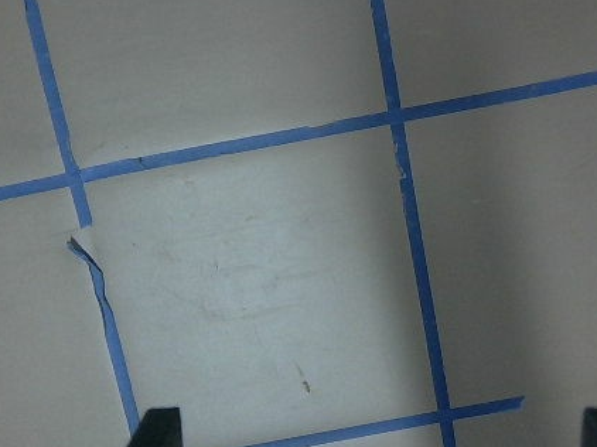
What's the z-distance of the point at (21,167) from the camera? Its depth is about 49.0 centimetres.
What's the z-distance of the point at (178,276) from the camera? Its depth is about 50.6 centimetres.
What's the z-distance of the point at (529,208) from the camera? Its depth is about 48.7 centimetres.
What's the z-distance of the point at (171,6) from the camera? Its depth is about 46.0 centimetres.
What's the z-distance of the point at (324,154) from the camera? Its depth is about 48.2 centimetres.
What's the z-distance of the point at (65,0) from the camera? Its depth is about 46.1 centimetres.
